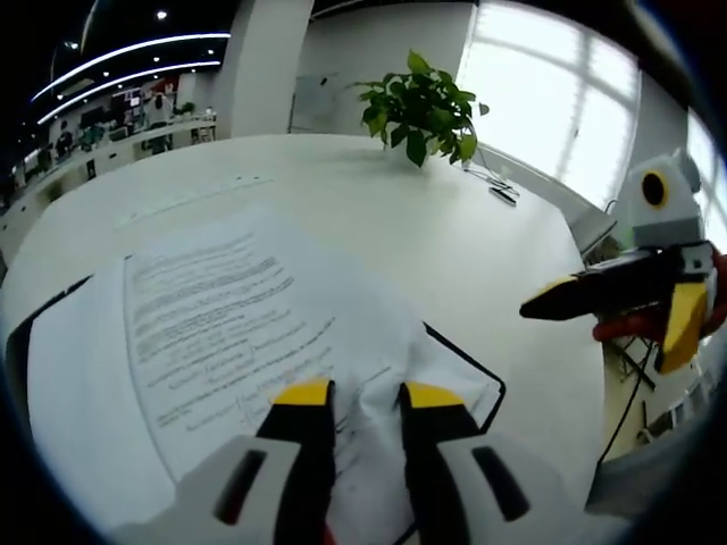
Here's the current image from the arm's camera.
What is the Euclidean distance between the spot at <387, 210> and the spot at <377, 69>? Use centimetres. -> 268.8cm
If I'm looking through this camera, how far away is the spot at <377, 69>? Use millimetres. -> 1949mm
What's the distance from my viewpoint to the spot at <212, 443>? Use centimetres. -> 7.6cm
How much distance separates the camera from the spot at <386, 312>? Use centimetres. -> 17.2cm
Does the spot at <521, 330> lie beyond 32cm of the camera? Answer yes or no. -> no
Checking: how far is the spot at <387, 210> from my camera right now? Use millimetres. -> 354mm
